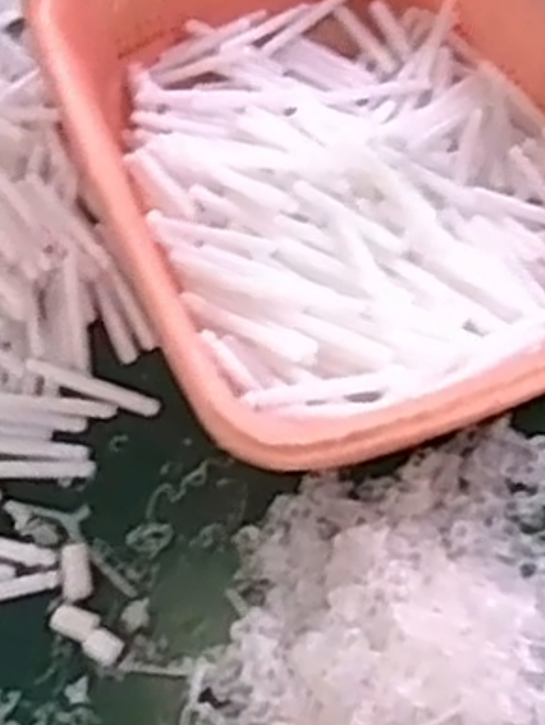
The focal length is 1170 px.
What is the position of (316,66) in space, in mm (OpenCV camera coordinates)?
(21, -143, 551)

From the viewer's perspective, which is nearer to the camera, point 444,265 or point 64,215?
point 444,265

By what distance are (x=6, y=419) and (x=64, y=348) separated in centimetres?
3.8

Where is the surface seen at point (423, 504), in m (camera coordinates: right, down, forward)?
(0.055, 0.050, 0.438)

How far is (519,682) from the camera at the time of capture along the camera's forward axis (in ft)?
1.31

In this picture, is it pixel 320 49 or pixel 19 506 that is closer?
pixel 19 506

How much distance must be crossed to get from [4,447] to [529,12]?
0.965 ft

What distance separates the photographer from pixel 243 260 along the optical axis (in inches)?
18.07

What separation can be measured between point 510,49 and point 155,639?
301mm

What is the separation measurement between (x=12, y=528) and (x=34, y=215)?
0.464ft

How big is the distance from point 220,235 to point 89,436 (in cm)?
9.8

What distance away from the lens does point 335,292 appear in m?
0.45

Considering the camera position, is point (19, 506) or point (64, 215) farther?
point (64, 215)

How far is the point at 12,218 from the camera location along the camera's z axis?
0.52m

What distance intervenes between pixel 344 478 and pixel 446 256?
94 millimetres

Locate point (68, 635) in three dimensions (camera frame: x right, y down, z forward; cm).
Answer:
(-7.4, 9.7, 44.0)

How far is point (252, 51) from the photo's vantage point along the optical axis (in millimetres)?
549

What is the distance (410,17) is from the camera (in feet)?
1.81

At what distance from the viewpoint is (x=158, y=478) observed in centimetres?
46.8

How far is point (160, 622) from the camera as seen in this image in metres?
0.44

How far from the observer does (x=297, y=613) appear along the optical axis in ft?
1.39
